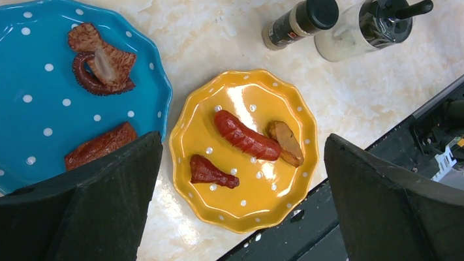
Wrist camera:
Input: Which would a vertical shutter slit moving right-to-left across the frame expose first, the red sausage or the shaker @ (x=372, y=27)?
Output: The shaker.
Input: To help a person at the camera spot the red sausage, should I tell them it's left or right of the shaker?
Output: Left.
